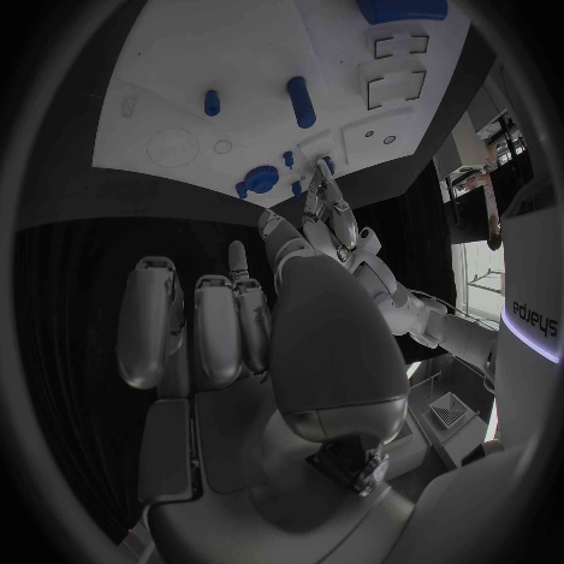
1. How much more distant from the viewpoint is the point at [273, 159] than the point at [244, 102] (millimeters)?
119 millimetres
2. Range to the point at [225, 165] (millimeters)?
204 millimetres
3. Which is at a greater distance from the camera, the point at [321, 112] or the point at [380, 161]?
the point at [380, 161]
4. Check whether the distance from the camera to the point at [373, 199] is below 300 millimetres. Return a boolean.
false
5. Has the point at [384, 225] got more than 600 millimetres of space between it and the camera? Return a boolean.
true
